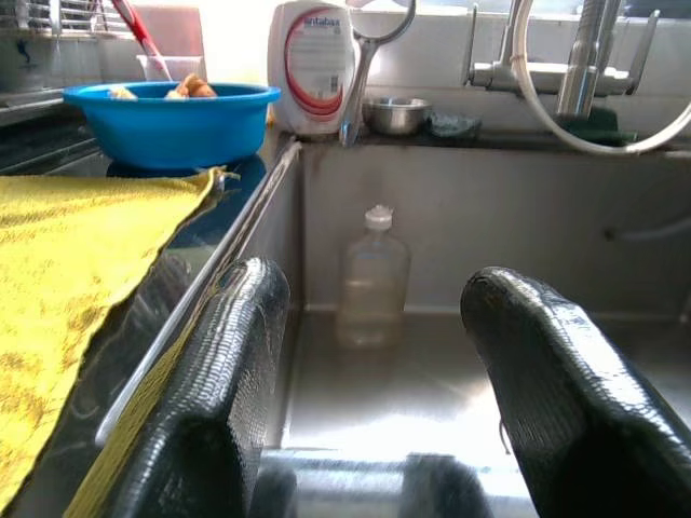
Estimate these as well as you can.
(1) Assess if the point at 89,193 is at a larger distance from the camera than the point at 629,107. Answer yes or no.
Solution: No
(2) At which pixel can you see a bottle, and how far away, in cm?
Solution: 373,275, 49 cm
